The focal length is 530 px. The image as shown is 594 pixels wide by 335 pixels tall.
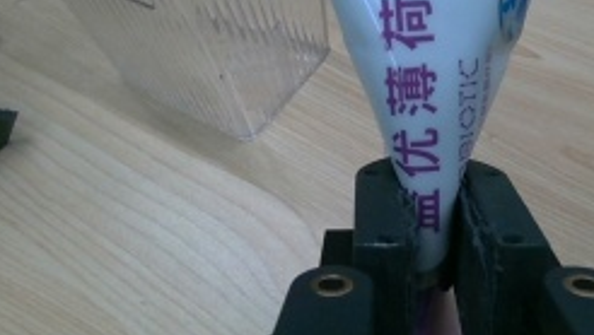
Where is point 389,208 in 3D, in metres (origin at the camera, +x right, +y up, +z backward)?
(0.015, -0.007, -0.083)

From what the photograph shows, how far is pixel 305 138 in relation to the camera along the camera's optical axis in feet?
0.909

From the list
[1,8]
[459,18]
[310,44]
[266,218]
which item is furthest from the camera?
[1,8]

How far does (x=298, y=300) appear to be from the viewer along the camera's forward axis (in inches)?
2.68

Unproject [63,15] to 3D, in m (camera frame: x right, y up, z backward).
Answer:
(-0.148, 0.098, -0.366)

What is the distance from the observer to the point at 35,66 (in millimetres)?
344

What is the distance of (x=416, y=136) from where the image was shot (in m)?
0.080

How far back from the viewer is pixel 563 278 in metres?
0.067

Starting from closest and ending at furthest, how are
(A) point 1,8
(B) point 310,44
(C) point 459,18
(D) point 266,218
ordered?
(C) point 459,18 → (D) point 266,218 → (B) point 310,44 → (A) point 1,8

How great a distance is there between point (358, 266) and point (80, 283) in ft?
0.694

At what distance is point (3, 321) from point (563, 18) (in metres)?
0.328

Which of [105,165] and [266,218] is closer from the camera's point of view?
[266,218]

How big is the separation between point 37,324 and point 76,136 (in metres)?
0.103

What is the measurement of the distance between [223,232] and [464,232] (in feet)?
0.597

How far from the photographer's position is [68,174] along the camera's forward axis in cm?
29.2

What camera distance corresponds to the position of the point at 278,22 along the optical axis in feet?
0.826

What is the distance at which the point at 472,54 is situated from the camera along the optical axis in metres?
0.071

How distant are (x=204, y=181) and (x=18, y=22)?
0.192 metres

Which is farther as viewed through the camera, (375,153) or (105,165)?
(105,165)

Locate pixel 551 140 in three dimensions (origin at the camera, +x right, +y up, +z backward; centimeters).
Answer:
(12.8, 1.3, -24.8)

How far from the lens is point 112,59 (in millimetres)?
301

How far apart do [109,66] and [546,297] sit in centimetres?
31.2
